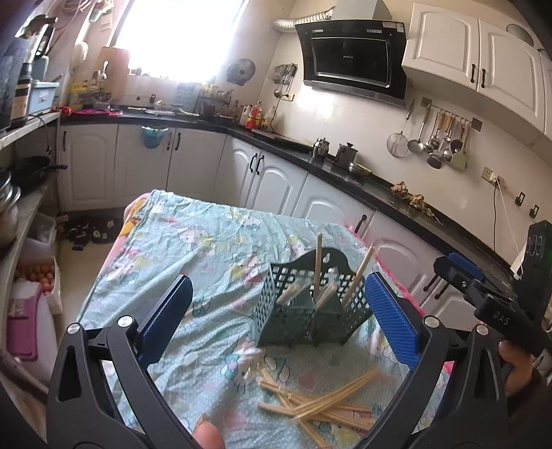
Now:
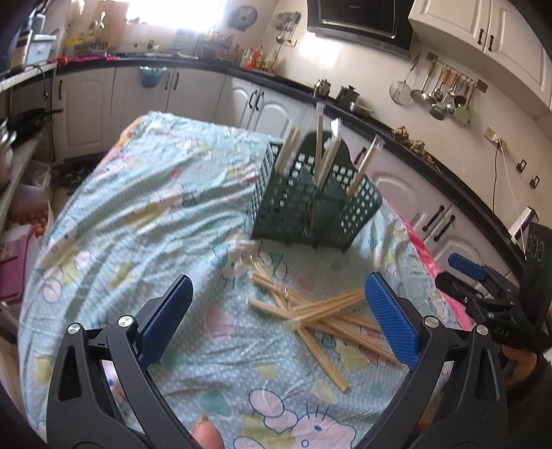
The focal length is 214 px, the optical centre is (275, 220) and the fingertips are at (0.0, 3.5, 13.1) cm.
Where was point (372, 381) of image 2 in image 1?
out of view
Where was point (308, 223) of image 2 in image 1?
[309, 331]
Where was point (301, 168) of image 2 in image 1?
[302, 282]
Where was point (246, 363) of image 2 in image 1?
[257, 447]
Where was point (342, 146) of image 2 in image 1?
[340, 259]
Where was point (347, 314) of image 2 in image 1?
[342, 403]
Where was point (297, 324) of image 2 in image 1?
[298, 419]
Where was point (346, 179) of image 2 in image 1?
[344, 284]
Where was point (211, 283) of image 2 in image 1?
[226, 393]
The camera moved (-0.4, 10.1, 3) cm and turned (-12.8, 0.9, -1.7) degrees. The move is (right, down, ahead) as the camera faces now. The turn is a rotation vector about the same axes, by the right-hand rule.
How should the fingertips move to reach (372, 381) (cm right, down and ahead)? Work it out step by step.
In image 1: out of view, so can't triangulate
Estimated depth ≈ 17.9 cm
Right of the camera ≈ 11.4 cm
Down from the camera ≈ 19.1 cm
From the fingertips = (right, down, depth) - fingertips = (11.4, 19.1, 17.9) - (0.0, 3.5, 13.1) = (11.4, 15.6, 4.8) cm
Would the fingertips close on that exact spot? no
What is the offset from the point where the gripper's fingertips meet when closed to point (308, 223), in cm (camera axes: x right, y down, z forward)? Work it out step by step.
In image 1: (309, 331)
Lens distortion: too large to triangulate
Estimated depth ≈ 30.3 cm
Right of the camera = (x - centre x) × depth / focal length = (308 - 275) × 30.3 / 214 = 4.7 cm
Down from the camera = (y - centre y) × depth / focal length = (223 - 220) × 30.3 / 214 = 0.4 cm
From the fingertips = (right, down, depth) - fingertips = (4.7, 0.4, 30.3) - (0.0, 3.5, 13.1) = (4.7, -3.1, 17.2) cm
Would the fingertips close on that exact spot? no
